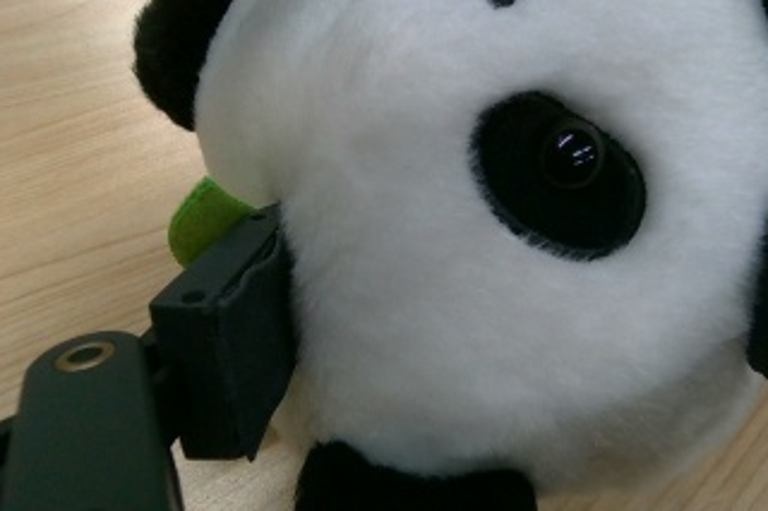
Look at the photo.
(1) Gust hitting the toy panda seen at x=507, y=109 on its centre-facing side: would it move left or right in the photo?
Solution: right
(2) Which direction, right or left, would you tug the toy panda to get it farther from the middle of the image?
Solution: right
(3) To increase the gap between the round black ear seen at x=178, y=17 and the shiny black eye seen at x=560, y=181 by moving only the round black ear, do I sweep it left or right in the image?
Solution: left
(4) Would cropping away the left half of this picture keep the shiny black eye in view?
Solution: yes
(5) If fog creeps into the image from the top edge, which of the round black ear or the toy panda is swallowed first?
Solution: the round black ear
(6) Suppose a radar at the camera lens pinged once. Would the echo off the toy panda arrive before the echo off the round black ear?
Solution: yes
